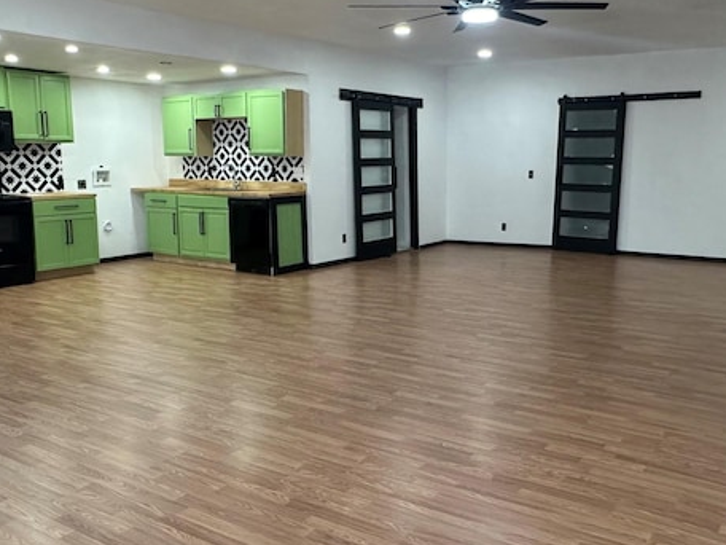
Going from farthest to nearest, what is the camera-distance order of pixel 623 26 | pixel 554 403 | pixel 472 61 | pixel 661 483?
1. pixel 472 61
2. pixel 623 26
3. pixel 554 403
4. pixel 661 483

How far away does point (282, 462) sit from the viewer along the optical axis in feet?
9.55

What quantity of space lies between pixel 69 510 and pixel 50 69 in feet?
19.5

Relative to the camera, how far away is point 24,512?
2.56 meters

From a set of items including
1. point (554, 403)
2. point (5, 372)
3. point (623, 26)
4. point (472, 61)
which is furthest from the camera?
point (472, 61)

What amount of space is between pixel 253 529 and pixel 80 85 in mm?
7143

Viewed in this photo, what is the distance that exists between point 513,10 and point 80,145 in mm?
5649

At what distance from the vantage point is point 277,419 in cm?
338

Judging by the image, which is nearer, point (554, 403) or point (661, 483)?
point (661, 483)

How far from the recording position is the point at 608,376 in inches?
154

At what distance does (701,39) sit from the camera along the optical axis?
705cm

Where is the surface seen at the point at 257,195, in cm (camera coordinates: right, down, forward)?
(-119, -87, 735)

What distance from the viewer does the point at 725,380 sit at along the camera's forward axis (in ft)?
12.6

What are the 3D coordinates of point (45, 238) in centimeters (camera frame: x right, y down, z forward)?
(-342, -37, 714)

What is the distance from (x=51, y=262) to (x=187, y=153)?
2215 mm

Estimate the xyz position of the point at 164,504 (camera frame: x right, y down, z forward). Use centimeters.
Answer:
(-77, 91, 259)

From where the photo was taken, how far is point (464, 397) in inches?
144

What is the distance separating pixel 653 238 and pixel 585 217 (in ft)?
3.10

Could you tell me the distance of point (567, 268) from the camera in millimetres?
7722

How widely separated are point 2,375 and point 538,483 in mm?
3327

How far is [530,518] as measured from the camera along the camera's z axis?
242 centimetres

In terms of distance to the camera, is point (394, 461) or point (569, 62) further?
point (569, 62)

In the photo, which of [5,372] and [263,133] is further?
[263,133]
